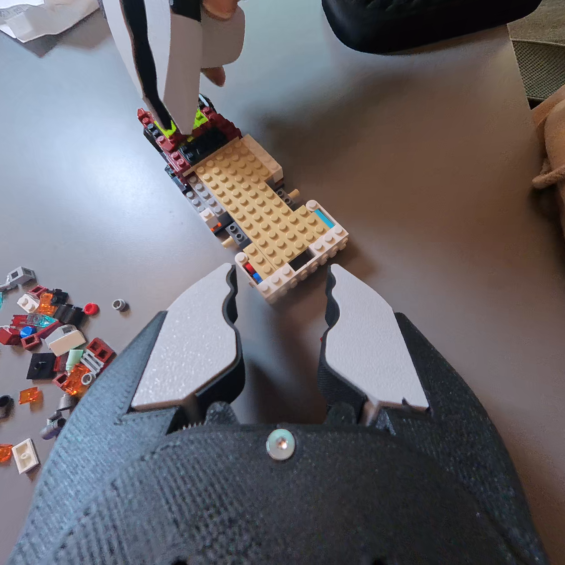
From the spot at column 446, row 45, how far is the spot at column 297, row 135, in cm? 15.6
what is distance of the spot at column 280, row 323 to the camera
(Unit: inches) 5.9
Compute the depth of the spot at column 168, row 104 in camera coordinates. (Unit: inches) 5.5
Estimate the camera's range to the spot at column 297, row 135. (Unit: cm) 19.3
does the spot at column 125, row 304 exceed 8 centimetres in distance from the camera yep
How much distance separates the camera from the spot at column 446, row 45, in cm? 20.6
